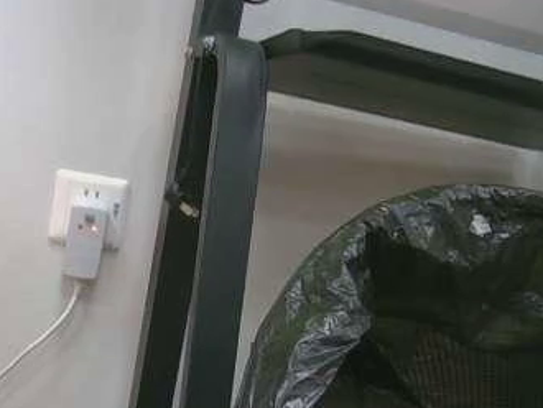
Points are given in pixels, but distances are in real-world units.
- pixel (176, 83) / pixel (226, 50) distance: 24 centimeters
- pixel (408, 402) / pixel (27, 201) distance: 59 centimeters
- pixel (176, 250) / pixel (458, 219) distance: 46 centimeters
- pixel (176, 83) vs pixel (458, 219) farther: pixel (176, 83)
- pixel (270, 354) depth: 19 centimeters
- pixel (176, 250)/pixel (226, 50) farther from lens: pixel (176, 250)
